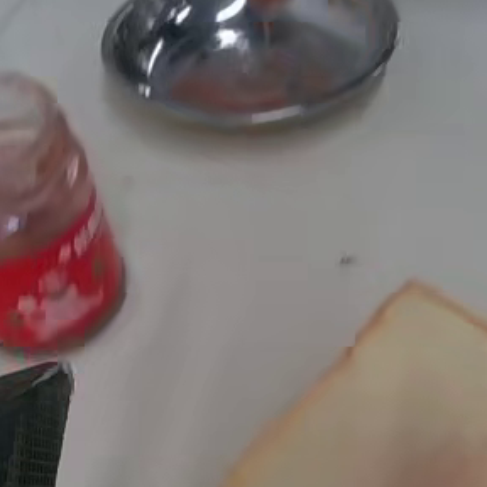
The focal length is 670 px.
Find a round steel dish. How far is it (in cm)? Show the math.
Position in the image: (188, 44)
Opposite edges: (102, 43), (394, 43)
Span in pixels = 394 − 102 = 292 px
Real span ≈ 13.8 cm
Distance = focal length × real span / span in pixels = 670 × 13.8 / 292 = 31.7 cm
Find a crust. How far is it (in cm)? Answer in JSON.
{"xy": [252, 459], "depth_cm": 19.1}
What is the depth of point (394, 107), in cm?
30.7
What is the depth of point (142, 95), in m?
0.297
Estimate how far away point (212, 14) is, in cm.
35.1
